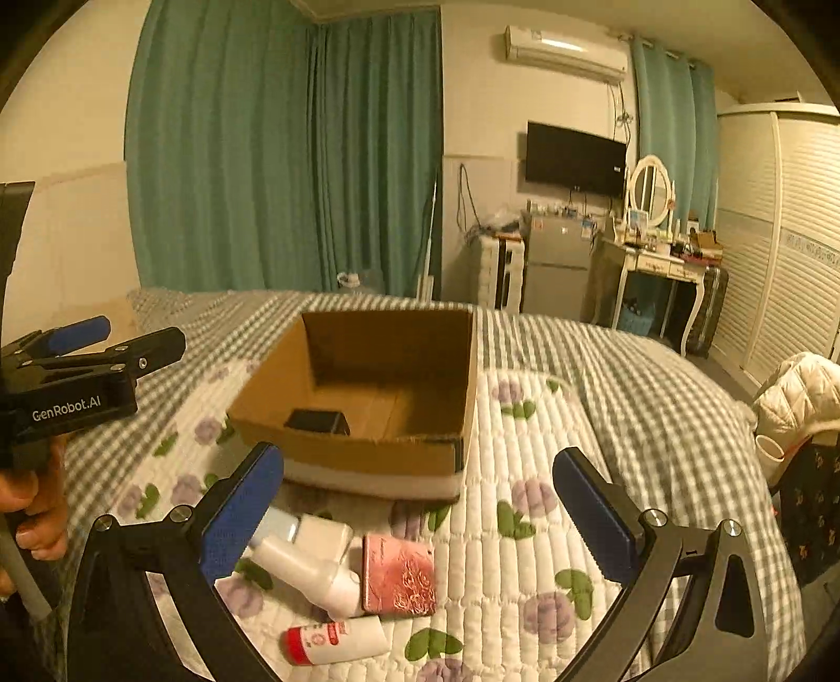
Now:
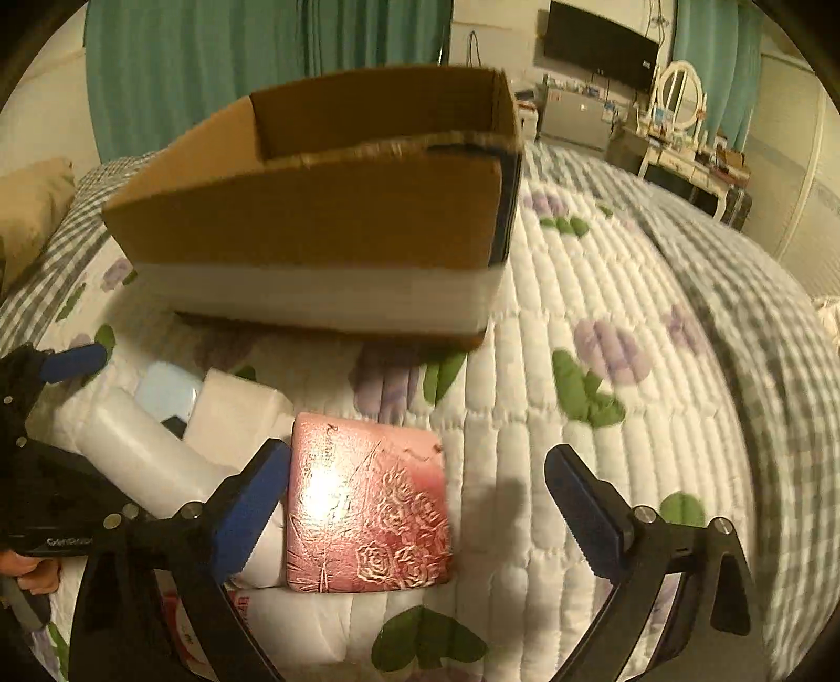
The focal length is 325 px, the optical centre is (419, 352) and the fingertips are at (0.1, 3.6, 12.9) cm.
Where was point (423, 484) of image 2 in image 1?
[424, 568]
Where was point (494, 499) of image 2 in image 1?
[463, 575]
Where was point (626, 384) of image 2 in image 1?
[538, 516]
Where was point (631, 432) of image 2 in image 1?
[538, 540]
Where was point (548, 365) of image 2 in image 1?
[494, 510]
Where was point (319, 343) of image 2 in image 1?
[368, 500]
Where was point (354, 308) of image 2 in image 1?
[392, 489]
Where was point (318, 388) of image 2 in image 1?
[370, 524]
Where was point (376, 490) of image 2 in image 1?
[402, 569]
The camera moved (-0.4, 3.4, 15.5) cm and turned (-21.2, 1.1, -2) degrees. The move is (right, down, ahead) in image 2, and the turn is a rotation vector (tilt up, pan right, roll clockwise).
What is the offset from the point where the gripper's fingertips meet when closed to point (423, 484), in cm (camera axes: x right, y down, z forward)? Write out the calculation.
In image 1: (424, 568)
Lens distortion: too large to triangulate
Depth ≈ 11.7 cm
Right of the camera ≈ 0.2 cm
Down from the camera ≈ 5.1 cm
Offset = (right, down, depth) - fingertips = (0.2, 5.1, 11.7) - (0.1, 3.6, 12.9) = (0.1, 1.5, -1.2) cm
Would closing now pinch that exact spot? maybe
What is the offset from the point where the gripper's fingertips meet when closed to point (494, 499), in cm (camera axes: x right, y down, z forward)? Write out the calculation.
In image 1: (463, 575)
Lens distortion: too large to triangulate
Depth ≈ 12.1 cm
Right of the camera ≈ 3.1 cm
Down from the camera ≈ 6.0 cm
Offset = (right, down, depth) - fingertips = (3.1, 6.0, 12.1) - (0.1, 3.6, 12.9) = (3.0, 2.4, -0.8) cm
Would closing now pinch that exact spot? no
